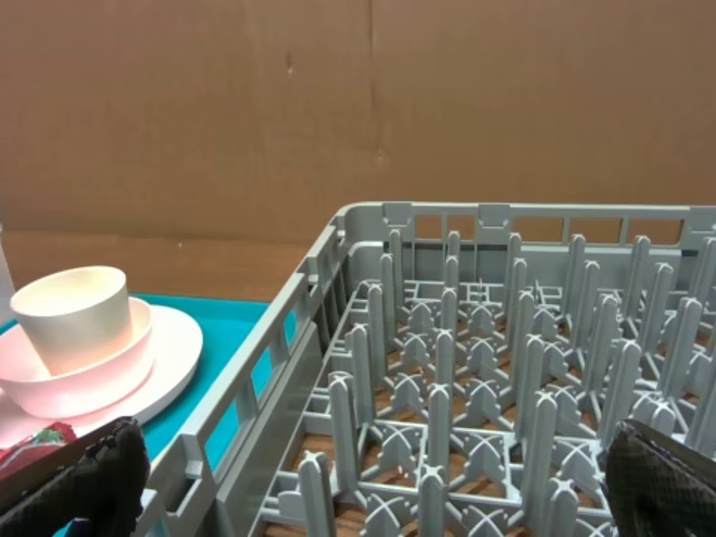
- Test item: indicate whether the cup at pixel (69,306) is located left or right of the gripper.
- Should be left.
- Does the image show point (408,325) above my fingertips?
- Yes.
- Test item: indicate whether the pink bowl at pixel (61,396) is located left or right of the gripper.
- Should be left.
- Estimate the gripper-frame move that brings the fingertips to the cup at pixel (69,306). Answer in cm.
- Using the gripper's own axes, the move from the fingertips to the cup at pixel (69,306) is 22.7 centimeters to the left, 10.3 centimeters down and 23.7 centimeters forward.
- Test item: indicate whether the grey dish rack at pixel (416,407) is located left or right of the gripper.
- Should be right.
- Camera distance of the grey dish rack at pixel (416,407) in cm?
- Approximately 34.2 centimeters.
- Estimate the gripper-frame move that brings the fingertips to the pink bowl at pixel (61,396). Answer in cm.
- In the end effector's own frame, reaching the pink bowl at pixel (61,396) takes a move of 22.2 centimeters to the left, 15.3 centimeters down and 19.7 centimeters forward.
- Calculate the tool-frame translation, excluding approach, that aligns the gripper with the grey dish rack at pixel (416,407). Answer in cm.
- Move the gripper 2.9 centimeters to the right and 16.2 centimeters down.
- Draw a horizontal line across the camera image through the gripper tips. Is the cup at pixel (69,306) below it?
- No.
